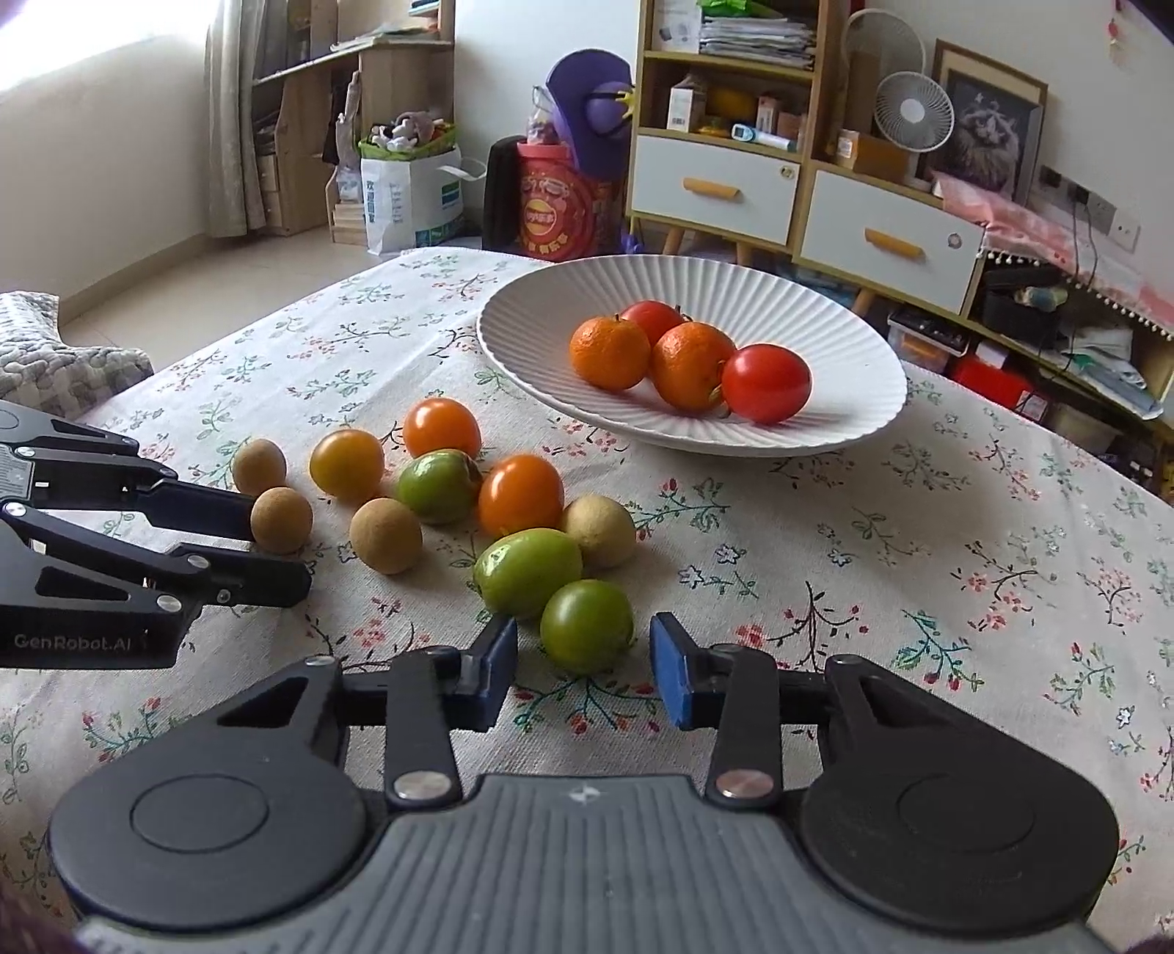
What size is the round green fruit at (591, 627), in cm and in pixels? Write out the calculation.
True span: about 2.7 cm
Opposite edges: (538, 631), (634, 624)
Apparent span = sqrt((634 - 538)^2 + (631 - 624)^2) = 96 px
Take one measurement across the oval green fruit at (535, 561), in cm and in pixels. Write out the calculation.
True span: about 3.3 cm
Opposite edges: (487, 608), (566, 533)
Apparent span = sqrt((566 - 487)^2 + (608 - 533)^2) = 109 px
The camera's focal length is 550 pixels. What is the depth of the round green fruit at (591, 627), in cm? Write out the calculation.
Distance from the camera = focal length * true span / apparent span = 550 * 2.7 / 96 = 15.5 cm
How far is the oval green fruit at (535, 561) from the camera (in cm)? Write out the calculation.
Distance from the camera = focal length * true span / apparent span = 550 * 3.3 / 109 = 16.7 cm
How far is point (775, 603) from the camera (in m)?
0.178
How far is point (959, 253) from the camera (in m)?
0.782
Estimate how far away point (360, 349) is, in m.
0.309
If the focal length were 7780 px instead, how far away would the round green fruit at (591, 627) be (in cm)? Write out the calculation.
Distance from the camera = focal length * true span / apparent span = 7780 * 2.7 / 96 = 218.8 cm
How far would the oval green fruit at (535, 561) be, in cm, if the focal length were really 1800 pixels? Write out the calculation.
Distance from the camera = focal length * true span / apparent span = 1800 * 3.3 / 109 = 54.5 cm
